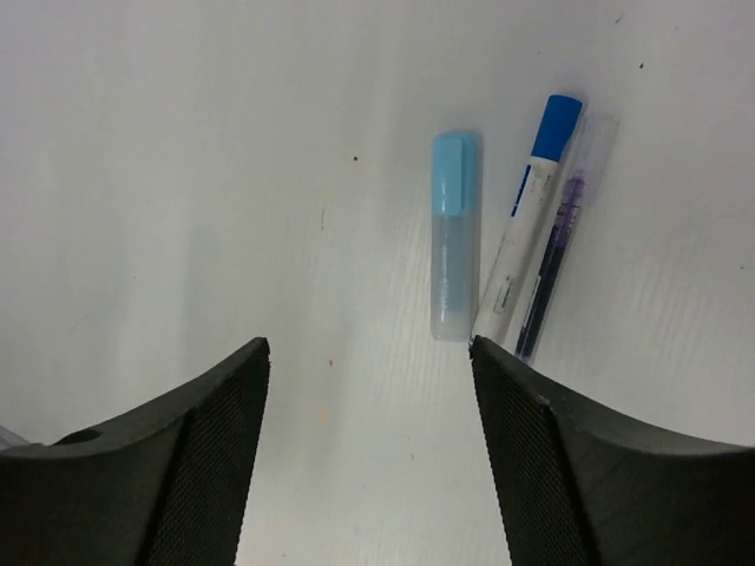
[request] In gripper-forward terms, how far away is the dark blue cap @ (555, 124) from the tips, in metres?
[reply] 0.13 metres forward.
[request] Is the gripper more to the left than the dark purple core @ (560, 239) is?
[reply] Yes
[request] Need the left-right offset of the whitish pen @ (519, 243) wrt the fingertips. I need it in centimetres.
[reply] For the whitish pen @ (519, 243): 8 centimetres right.
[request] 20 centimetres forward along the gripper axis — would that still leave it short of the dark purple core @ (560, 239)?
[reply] No
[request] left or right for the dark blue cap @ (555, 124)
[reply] Going by the photo, right.
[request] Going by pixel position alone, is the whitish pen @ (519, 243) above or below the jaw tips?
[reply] The whitish pen @ (519, 243) appears above the jaw tips in the image.
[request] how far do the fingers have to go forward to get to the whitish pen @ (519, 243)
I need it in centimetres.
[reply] Estimated 9 centimetres.
